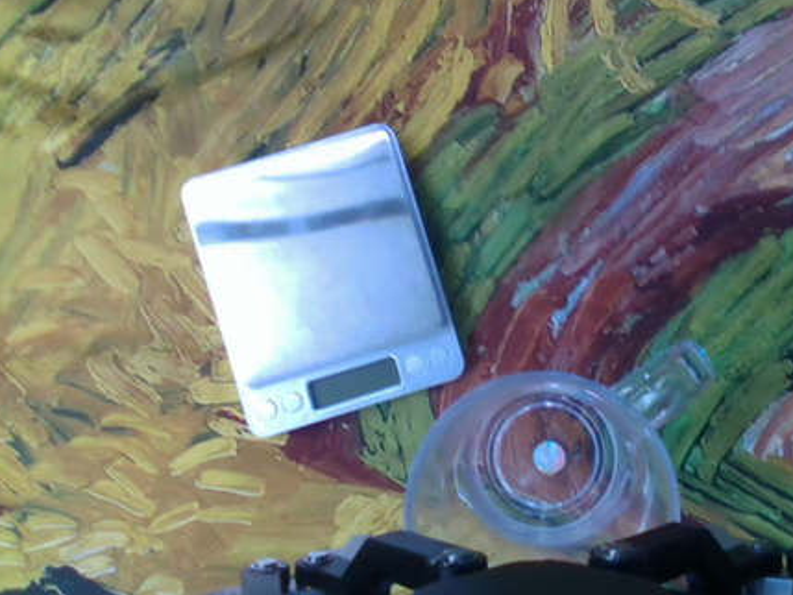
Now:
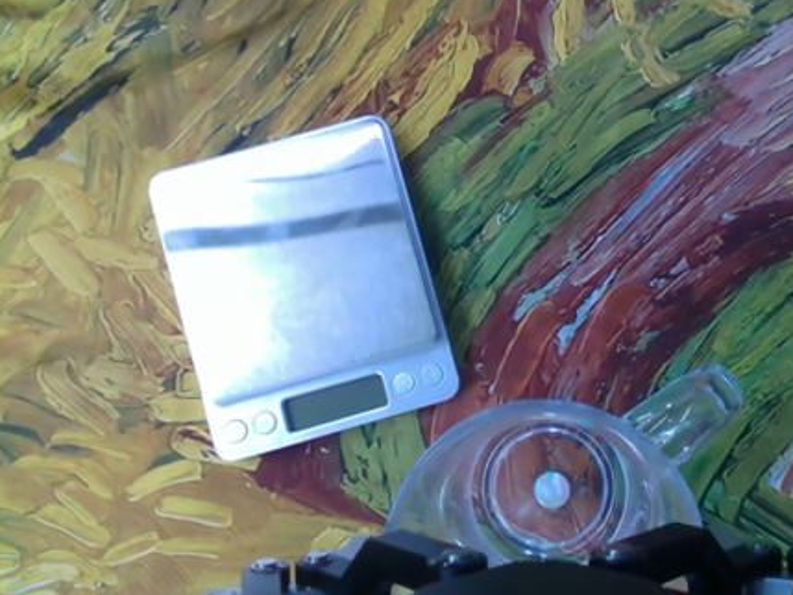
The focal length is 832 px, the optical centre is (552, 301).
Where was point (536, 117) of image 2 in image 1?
[527, 122]
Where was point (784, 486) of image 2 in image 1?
[756, 450]
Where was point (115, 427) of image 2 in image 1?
[158, 410]
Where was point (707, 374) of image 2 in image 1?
[680, 348]
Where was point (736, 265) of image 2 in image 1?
[709, 253]
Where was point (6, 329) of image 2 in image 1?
[57, 324]
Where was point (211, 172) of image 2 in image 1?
[237, 175]
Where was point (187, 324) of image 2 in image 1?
[219, 315]
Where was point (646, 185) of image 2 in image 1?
[627, 182]
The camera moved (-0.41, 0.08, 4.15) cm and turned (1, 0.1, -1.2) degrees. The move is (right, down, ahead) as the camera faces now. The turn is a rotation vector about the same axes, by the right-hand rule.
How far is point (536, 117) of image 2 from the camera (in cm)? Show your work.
Same point in image 1: (527, 122)
Lens distortion: small
Without the rotation = (527, 122) rotated by (-1, -0.1, 1.2) degrees = (529, 137)
Shift in y = 137 - 117 = 20 px
Pixels from centre = 137 - 301 = -164 px
Depth = (focal length × move down - pixels from centre × move ahead) / shift = (832 × 0.08 - (-164) × 4.15) / 20 = (66.56 - (-680.6)) / 20 = 747.16 / 20 = 37.4 cm
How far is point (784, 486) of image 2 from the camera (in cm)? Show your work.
Same point in image 1: (756, 450)
Lens distortion: small
Without the rotation = (756, 450) rotated by (-1, -0.1, 1.2) degrees = (752, 469)
Shift in x = 752 - 784 = -32 px
Pixels from centre = 752 - 552 = 200 px
Depth = (focal length × move right - pixels from centre × move ahead) / shift = (832 × (-0.41) - 200 × 4.15) / (-32) = (-341.12 - 830) / (-32) = -1171.12 / (-32) = 36.6 cm
